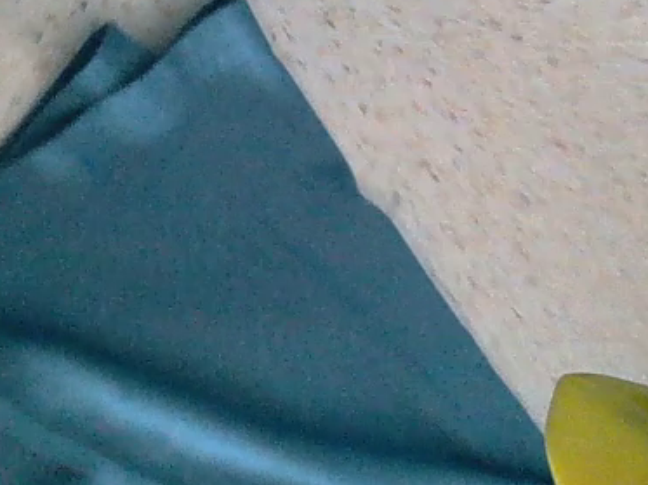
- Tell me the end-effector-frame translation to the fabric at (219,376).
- left by 11 mm, down by 89 mm, forward by 94 mm
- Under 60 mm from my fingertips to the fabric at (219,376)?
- nope
